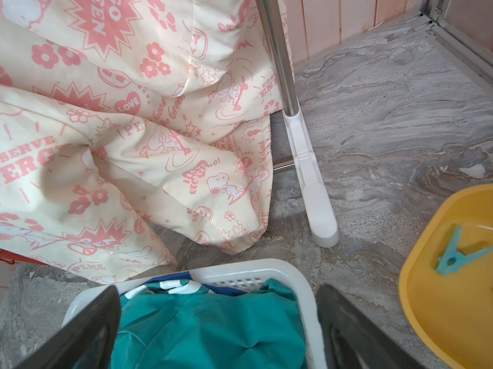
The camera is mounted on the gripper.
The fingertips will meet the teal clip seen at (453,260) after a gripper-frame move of 0.252 metres to the right, 0.091 metres down and 0.108 metres forward.
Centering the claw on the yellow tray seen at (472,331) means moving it 0.242 metres to the right and 0.129 metres down.
